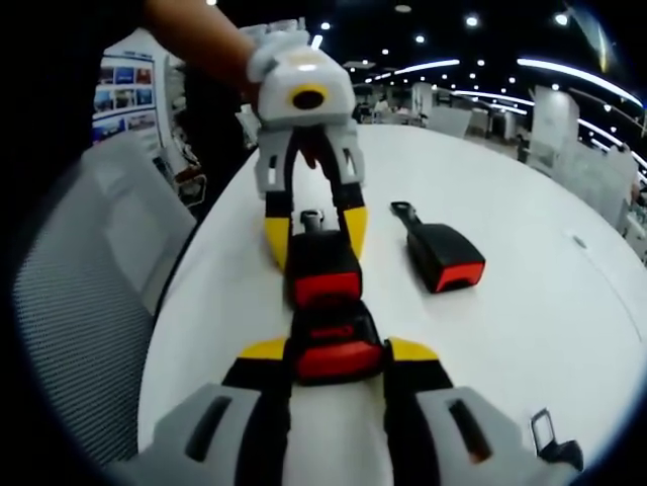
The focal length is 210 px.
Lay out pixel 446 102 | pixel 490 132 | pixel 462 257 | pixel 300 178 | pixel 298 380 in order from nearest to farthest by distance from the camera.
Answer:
pixel 298 380
pixel 462 257
pixel 300 178
pixel 490 132
pixel 446 102

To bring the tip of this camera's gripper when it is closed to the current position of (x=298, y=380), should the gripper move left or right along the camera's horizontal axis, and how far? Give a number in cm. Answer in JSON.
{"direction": "left", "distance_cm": 2.3}

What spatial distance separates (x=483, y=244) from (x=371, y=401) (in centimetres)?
20.8

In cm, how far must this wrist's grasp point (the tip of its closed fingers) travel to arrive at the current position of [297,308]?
3.6

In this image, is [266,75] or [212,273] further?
[212,273]

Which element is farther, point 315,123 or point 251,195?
point 251,195

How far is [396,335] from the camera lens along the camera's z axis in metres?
0.13

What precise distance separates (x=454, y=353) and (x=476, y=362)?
19 millimetres

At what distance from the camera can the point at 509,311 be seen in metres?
0.13

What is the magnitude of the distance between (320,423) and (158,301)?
0.627ft

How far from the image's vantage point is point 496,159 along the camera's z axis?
0.60 meters

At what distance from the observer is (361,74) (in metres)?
4.61

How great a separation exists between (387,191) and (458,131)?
124.2 cm

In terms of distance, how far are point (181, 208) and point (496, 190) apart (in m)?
0.58

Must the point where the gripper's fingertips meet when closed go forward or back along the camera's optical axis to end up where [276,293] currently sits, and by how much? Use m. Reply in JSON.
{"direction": "forward", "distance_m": 0.043}

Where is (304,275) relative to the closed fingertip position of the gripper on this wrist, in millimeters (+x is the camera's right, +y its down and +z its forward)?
(-21, -44, 11)

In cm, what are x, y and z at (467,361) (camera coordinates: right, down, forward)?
(9.1, 7.6, 10.6)

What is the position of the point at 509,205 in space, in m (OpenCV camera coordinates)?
(0.330, -0.079, 0.288)

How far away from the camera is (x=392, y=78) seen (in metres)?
4.41

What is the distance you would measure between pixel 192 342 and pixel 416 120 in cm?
549.2

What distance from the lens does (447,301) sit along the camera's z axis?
14.8 centimetres

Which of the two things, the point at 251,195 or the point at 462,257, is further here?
the point at 251,195

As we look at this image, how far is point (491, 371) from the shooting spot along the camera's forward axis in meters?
0.10

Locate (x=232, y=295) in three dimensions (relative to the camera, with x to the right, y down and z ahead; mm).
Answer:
(-85, 41, 167)

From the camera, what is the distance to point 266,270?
0.623 ft

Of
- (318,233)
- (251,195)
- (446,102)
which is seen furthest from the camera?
(446,102)

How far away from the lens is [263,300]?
16.2cm
